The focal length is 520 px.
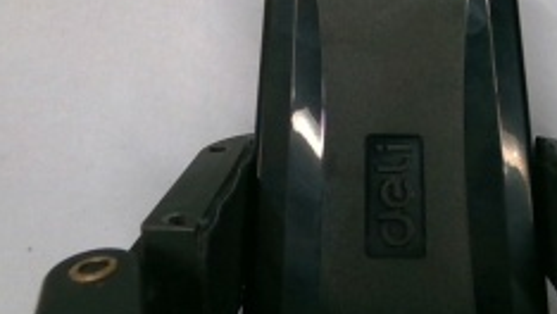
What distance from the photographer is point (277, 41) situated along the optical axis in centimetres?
8.5

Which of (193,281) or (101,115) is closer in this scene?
(193,281)

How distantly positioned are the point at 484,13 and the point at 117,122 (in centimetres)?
8.4

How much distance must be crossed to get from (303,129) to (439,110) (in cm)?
2.2

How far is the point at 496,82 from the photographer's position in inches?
3.11

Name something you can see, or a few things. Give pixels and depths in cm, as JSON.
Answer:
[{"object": "black eraser", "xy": [391, 143], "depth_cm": 7.9}]

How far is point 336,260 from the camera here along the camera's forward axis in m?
0.076

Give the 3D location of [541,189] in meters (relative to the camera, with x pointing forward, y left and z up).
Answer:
(0.078, -0.042, -0.005)

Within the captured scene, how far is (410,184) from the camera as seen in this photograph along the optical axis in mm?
77

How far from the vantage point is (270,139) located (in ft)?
0.272

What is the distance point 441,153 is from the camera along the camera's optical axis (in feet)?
0.254

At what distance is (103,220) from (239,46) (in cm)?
5.0

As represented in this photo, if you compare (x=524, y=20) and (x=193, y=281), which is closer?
(x=193, y=281)

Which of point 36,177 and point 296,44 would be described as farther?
point 36,177

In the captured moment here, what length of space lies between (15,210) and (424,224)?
91mm

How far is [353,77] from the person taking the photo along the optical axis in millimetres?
82

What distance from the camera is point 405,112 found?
0.080 m

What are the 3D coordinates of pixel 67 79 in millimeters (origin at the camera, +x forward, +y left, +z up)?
(128, 49, 18)
